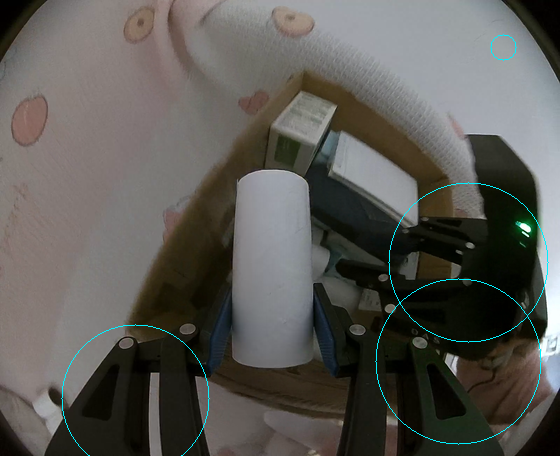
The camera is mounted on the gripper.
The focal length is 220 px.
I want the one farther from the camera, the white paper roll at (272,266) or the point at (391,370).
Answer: The white paper roll at (272,266)
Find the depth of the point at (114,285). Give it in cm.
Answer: 23.8 cm
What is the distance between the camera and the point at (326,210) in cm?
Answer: 21.0 cm
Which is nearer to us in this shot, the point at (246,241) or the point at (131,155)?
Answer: The point at (246,241)
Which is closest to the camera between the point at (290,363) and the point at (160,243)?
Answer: The point at (290,363)
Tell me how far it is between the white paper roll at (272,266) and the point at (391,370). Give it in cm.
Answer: 7.0 cm
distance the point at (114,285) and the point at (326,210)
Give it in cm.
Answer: 30.1 cm
